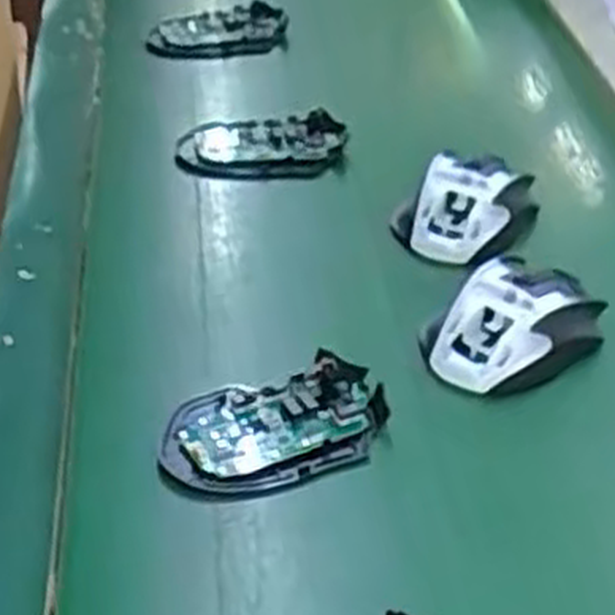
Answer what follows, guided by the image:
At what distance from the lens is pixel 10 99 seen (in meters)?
1.03

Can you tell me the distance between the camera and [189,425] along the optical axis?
543 millimetres

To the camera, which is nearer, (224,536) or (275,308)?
(224,536)

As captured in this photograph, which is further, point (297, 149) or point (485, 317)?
point (297, 149)

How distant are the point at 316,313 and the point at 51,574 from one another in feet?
0.82

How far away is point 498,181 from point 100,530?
1.160 feet

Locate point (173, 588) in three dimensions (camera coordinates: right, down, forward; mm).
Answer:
(-57, 120, 466)

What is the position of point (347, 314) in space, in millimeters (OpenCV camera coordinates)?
(24, 5, 669)

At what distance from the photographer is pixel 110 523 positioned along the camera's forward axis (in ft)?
1.65

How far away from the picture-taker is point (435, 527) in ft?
1.67

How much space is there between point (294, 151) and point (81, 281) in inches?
7.89

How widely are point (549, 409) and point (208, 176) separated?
29.3 cm

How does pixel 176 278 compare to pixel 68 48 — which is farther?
pixel 68 48

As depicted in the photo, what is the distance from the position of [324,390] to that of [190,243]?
0.522ft

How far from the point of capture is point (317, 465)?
1.730 feet

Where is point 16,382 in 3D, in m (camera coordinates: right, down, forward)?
(-0.153, 0.040, 0.578)

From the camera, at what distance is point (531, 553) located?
19.83 inches

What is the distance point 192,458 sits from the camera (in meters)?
0.53

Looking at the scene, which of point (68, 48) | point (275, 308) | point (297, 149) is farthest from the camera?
point (68, 48)

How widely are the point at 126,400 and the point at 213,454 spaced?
2.74 inches

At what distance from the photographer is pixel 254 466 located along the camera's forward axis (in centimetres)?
52.4

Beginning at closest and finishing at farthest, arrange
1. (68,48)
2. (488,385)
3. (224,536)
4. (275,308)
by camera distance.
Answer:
1. (224,536)
2. (488,385)
3. (275,308)
4. (68,48)

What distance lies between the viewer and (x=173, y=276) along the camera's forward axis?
2.117 feet
